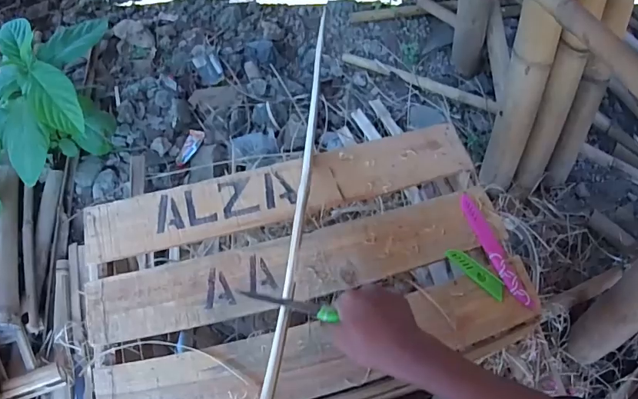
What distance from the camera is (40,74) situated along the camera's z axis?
0.926 meters

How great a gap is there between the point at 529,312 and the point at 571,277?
1.705 ft

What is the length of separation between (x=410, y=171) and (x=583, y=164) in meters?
0.878

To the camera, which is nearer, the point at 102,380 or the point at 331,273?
the point at 102,380

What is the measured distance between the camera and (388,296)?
19.44 inches

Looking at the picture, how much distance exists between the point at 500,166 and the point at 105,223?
2.811 ft

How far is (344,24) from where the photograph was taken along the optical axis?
1546 millimetres

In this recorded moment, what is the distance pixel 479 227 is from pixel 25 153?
3.193 feet

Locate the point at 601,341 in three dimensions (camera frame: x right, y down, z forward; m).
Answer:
(0.543, 0.262, 0.745)

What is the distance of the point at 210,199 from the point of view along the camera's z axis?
26.20 inches

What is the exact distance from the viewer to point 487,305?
59.7 centimetres

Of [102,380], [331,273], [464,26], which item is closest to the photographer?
[102,380]

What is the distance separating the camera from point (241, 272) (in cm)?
60.8

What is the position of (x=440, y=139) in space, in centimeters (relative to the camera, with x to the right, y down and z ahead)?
(19.8, -9.5, 74.3)

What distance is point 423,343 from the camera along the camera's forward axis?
0.438 m

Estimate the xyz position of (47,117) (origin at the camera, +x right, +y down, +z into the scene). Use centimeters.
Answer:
(-60.3, -18.6, 92.2)

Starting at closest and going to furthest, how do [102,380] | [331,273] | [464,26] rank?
[102,380], [331,273], [464,26]

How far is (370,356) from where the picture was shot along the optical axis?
17.60 inches

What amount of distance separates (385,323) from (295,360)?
0.490 ft

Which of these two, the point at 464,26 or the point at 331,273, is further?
the point at 464,26

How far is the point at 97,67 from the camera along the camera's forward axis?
143.5 cm

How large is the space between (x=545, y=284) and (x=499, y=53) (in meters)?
0.694
